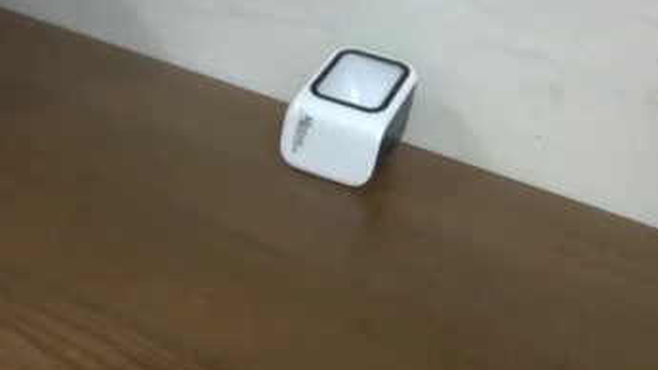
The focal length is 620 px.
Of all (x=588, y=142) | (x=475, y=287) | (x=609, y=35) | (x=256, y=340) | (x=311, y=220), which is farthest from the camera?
(x=588, y=142)

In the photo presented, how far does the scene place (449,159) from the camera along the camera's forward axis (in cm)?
64.6

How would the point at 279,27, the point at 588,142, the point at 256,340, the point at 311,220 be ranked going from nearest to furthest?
the point at 256,340 → the point at 311,220 → the point at 588,142 → the point at 279,27

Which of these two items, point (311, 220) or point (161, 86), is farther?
point (161, 86)

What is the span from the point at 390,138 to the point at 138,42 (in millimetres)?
382

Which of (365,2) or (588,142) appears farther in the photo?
(365,2)

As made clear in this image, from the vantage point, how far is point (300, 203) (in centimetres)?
51.8

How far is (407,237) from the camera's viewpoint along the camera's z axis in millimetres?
491

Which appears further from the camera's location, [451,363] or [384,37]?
[384,37]

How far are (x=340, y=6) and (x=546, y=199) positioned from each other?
289 millimetres

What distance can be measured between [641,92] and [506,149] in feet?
0.462

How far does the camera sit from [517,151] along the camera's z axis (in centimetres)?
61.5

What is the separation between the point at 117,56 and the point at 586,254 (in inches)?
22.73

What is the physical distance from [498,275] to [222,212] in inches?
8.56

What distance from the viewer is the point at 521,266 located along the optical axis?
1.571 ft

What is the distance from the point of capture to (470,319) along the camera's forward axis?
0.407m

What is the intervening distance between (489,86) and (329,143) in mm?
180

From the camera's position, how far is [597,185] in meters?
0.588

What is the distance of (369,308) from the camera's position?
40.7cm

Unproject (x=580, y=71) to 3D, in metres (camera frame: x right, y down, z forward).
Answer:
(0.237, -0.107, 0.558)

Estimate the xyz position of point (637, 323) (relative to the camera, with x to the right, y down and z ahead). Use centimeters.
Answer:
(22.7, 10.2, 42.7)

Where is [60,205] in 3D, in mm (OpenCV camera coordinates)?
(-189, 15, 467)

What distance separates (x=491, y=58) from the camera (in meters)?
0.593
